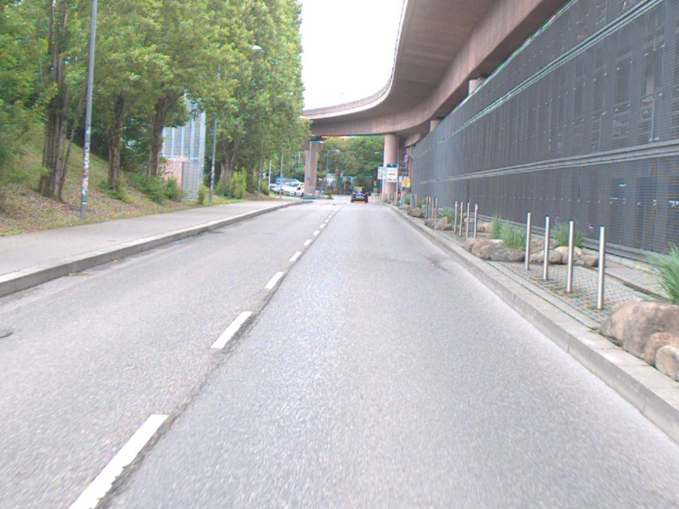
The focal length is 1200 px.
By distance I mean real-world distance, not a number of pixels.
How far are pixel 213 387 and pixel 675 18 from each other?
13.5m

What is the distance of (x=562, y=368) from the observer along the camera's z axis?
10.2 meters

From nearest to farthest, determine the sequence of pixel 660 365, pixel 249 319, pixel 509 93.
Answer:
pixel 660 365 < pixel 249 319 < pixel 509 93

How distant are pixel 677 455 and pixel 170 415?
3.28 m

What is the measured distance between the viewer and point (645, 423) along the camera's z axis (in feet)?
26.0

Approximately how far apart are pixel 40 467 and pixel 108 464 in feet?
1.20

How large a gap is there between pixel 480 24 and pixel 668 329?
2214 inches

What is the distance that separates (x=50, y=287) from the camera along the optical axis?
1714 centimetres

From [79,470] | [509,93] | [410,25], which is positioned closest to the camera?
[79,470]

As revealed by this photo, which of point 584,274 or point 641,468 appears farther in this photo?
point 584,274

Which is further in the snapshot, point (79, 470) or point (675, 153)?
point (675, 153)

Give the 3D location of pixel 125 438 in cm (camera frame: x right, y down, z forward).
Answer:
(-129, 105, 740)

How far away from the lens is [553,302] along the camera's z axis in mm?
14037

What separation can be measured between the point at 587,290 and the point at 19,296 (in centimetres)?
746

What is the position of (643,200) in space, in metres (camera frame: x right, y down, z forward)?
(5.53, -0.93, 21.59)

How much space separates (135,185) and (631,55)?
129ft

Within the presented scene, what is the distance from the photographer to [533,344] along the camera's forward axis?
11730mm

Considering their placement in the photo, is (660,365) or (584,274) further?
(584,274)

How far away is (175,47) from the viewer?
47925 millimetres

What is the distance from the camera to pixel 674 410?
7682 mm

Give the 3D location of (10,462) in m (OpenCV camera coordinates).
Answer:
(-1.79, 1.08, 6.72)

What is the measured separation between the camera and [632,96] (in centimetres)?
2286

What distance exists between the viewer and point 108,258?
71.9ft
